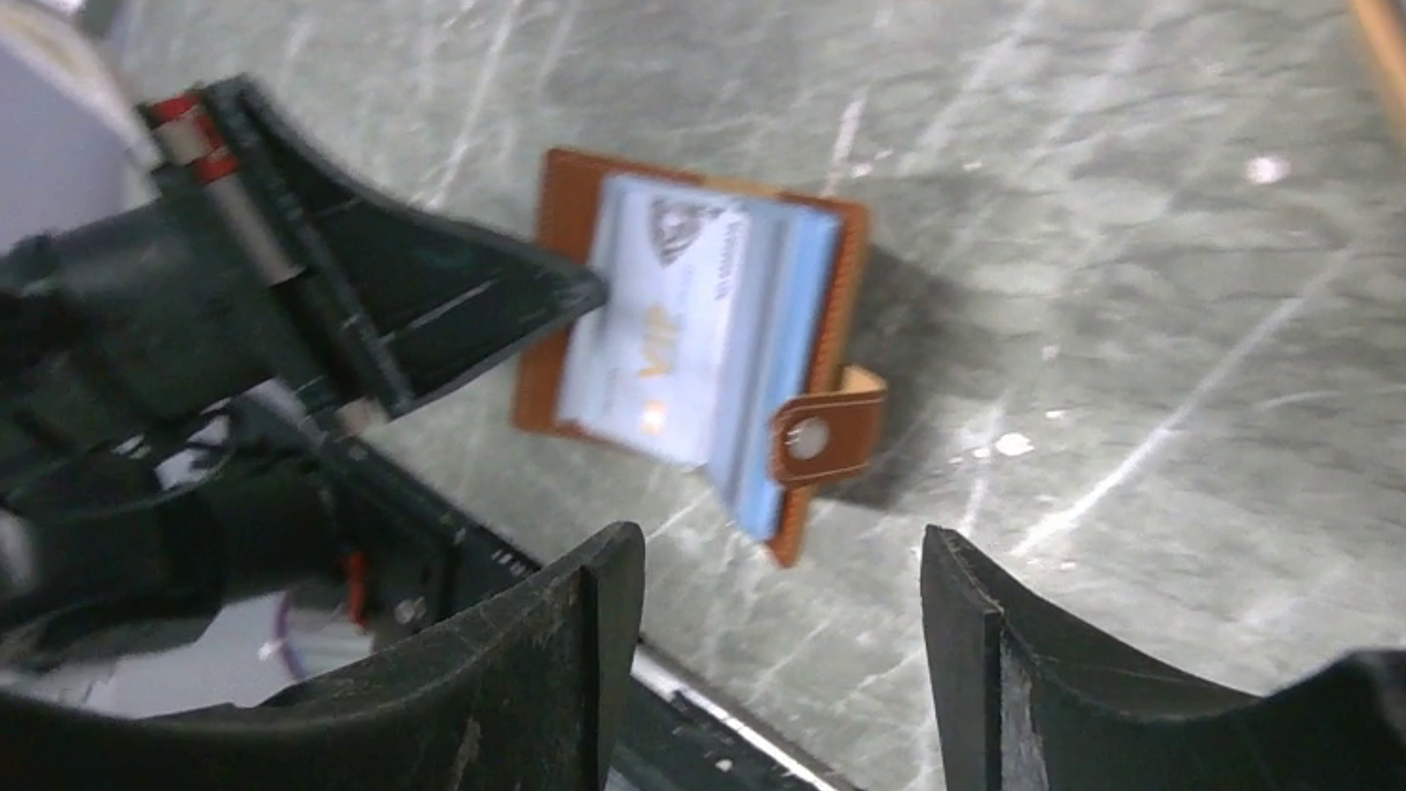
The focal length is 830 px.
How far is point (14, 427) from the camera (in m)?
0.212
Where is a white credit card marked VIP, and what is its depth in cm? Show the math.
Location: (672, 270)
Edge pixels: (637, 448), (686, 191)
Size in pixels = √((686 - 637)² + (448 - 191)²) = 262 px
Actual size ≈ 9.2 cm
Distance = focal length × actual size / size in pixels = 830 × 9.2 / 262 = 29.1 cm
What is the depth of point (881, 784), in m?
0.281
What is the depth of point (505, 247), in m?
0.271
